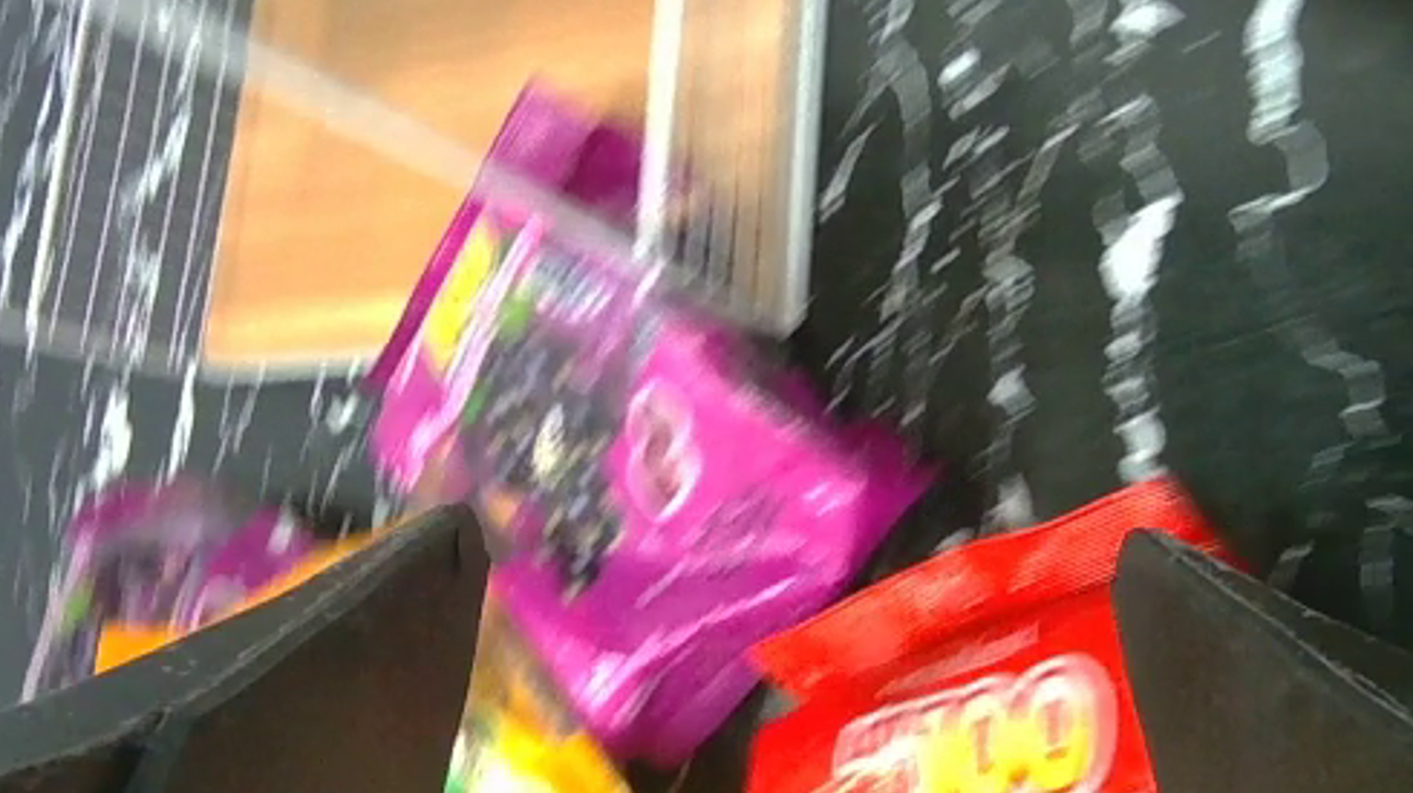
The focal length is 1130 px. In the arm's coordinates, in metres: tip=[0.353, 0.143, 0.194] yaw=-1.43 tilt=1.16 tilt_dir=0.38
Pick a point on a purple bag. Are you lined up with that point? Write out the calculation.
Purple bag: pixel (168, 555)
Going straight down, the gripper lands at: (1071, 597)
Error right in the image ≈ -0.330 m
Error up in the image ≈ 0.026 m
Image right, in the arm's axes = (cos(yaw), sin(yaw)) = (cos(-1.43), sin(-1.43)) = (0.140, -0.990)
Image up, in the arm's axes = (-sin(yaw), cos(yaw)) = (0.990, 0.140)
Move = error right × image right + error up × image up = -0.330 × (0.140, -0.990) + 0.026 × (0.990, 0.140) = (-0.020, 0.330) m
Target = tip + move = (0.353, 0.143) + (-0.020, 0.330) = (0.333, 0.473) m
Length of the move = √((-0.020)² + 0.330²) = 0.331 m
Lined up (within 0.02 m)? 0.331 ≥ 0.02, so no
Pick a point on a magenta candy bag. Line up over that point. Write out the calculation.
Magenta candy bag: pixel (667, 491)
Going straight down, the gripper lands at: (1071, 597)
Error right in the image ≈ -0.105 m
Error up in the image ≈ 0.032 m
Image right, in the arm's axes = (cos(yaw), sin(yaw)) = (cos(-1.43), sin(-1.43)) = (0.140, -0.990)
Image up, in the arm's axes = (-sin(yaw), cos(yaw)) = (0.990, 0.140)
Move = error right × image right + error up × image up = -0.105 × (0.140, -0.990) + 0.032 × (0.990, 0.140) = (0.017, 0.108) m
Target = tip + move = (0.353, 0.143) + (0.017, 0.108) = (0.370, 0.251) m
Length of the move = √(0.017² + 0.108²) = 0.109 m
Lined up before the move (within 0.02 m)? 0.109 ≥ 0.02, so no
